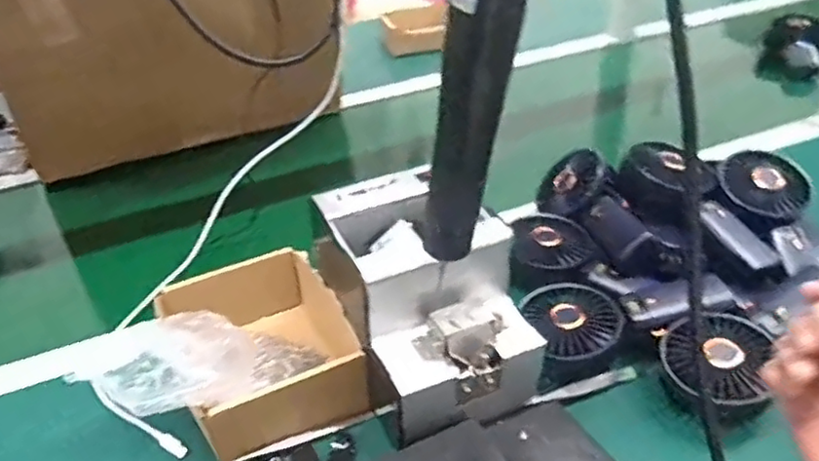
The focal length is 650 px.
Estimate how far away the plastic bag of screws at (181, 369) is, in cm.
54.3
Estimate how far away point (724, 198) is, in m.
0.621
